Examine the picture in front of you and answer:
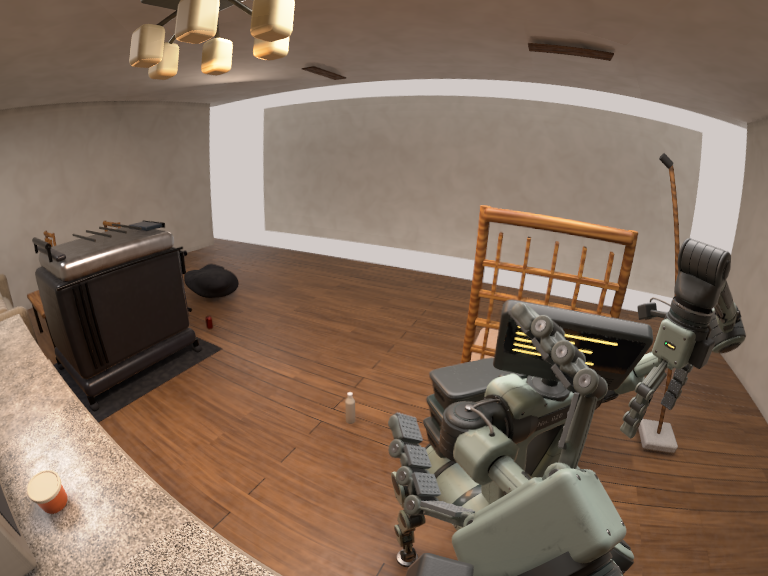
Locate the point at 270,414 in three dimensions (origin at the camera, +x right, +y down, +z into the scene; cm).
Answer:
(-72.7, 81.0, 212.4)

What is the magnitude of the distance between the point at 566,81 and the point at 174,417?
480.5cm

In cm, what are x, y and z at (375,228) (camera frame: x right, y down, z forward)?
(-15.2, -106.2, 634.4)

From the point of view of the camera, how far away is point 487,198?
17.544 feet

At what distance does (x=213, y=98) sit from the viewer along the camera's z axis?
490.9 centimetres

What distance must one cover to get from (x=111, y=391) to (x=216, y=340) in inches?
42.62

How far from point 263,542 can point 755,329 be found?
4.33 metres

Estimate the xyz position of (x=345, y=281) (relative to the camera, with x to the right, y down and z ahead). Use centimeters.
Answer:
(-49.0, -8.3, 454.6)

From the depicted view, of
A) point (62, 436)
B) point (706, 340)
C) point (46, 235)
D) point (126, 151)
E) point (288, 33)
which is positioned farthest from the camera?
point (126, 151)

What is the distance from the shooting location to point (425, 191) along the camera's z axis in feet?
18.85

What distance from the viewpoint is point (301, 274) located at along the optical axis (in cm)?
474.7

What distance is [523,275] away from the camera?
142.3 centimetres

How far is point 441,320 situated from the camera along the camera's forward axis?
3.56 m

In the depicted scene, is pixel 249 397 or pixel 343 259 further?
pixel 343 259

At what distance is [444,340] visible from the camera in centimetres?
316.7

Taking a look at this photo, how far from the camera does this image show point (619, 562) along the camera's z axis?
0.28 metres

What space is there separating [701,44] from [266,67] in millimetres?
4153

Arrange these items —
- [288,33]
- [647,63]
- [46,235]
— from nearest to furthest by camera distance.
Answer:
[288,33] < [647,63] < [46,235]

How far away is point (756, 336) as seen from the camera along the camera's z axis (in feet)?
6.90

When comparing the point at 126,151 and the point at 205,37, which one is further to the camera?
the point at 126,151

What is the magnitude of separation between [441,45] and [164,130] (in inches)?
178.28

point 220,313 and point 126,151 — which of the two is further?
point 126,151

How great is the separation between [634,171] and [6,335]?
264.67 inches
